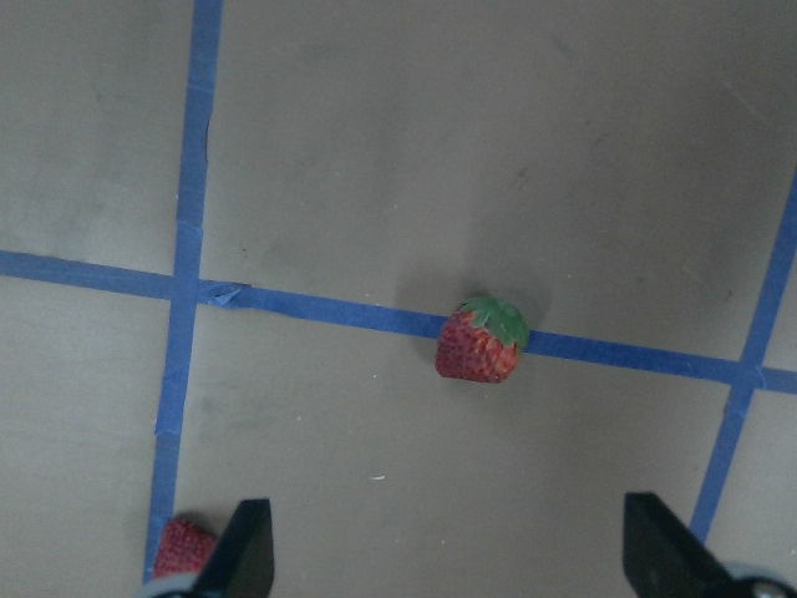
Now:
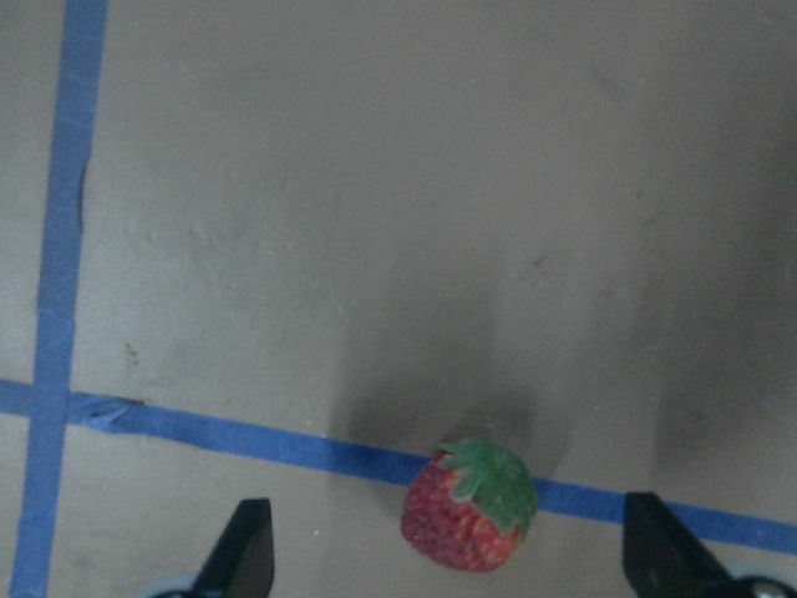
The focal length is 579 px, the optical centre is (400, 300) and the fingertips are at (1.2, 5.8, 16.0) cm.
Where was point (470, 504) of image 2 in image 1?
[483, 329]
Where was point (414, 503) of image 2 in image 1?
[445, 336]
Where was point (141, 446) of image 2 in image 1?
[250, 317]
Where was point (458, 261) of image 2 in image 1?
[467, 174]
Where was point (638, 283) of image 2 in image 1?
[591, 185]
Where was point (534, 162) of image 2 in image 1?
[515, 103]
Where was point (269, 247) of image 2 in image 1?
[336, 170]
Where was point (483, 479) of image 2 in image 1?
[491, 314]
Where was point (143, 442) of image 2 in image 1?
[251, 314]
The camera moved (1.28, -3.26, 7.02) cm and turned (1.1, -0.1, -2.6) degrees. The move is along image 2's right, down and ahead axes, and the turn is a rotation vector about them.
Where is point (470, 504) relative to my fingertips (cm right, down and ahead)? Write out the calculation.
Same point in image 1: (483, 329)
Lens distortion: small
Corrected for the turn = (483, 329) rotated by (-1.1, 0.1, 2.6) degrees = (482, 344)
Parallax in y = 344 - 504 = -160 px
Pixels from centre = 344 - 300 = 44 px
Depth = (focal length · move down - pixels from centre · move ahead) / parallax = (579 · (-3.26) - 44 · 7.02) / (-160) = (-1887.54 - 308.88) / (-160) = -2196.42 / (-160) = 13.7 cm
Right of the camera = (x - centre x) · depth / focal length = (470 - 400) · 13.7 / 579 = 1.7 cm
Down from the camera = (y - centre y) · depth / focal length = (504 - 300) · 13.7 / 579 = 4.8 cm
Offset = (right, down, depth) - fingertips = (1.7, 4.8, 13.7) - (1.2, 5.8, 16.0) = (0.5, -1.0, -2.3) cm
Between the fingers? maybe
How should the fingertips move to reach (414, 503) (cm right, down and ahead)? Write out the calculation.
Same point in image 1: (445, 336)
Lens distortion: small
Corrected for the turn = (445, 336) rotated by (-1.1, 0.1, 2.6) degrees = (444, 349)
Parallax in y = 349 - 503 = -154 px
Pixels from centre = 349 - 300 = 49 px
Depth = (focal length · move down - pixels from centre · move ahead) / parallax = (579 · (-3.26) - 49 · 7.02) / (-154) = (-1887.54 - 343.98) / (-154) = -2231.52 / (-154) = 14.5 cm
Right of the camera = (x - centre x) · depth / focal length = (414 - 400) · 14.5 / 579 = 0.4 cm
Down from the camera = (y - centre y) · depth / focal length = (503 - 300) · 14.5 / 579 = 5.1 cm
Offset = (right, down, depth) - fingertips = (0.4, 5.1, 14.5) - (1.2, 5.8, 16.0) = (-0.8, -0.7, -1.5) cm
Between the fingers? yes
